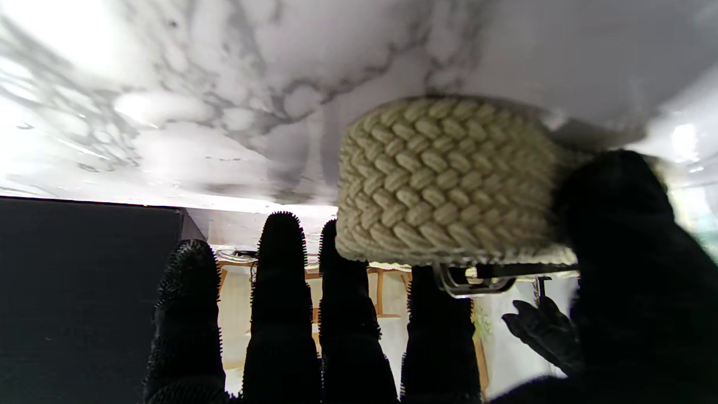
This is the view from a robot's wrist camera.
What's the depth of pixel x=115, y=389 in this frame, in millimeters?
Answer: 135
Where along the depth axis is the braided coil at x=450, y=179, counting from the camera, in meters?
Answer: 0.060
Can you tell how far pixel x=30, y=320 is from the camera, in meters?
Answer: 0.132
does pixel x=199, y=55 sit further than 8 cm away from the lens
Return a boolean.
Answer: false
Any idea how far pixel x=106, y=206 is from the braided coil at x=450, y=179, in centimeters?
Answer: 16.3
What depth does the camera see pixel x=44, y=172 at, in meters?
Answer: 0.109
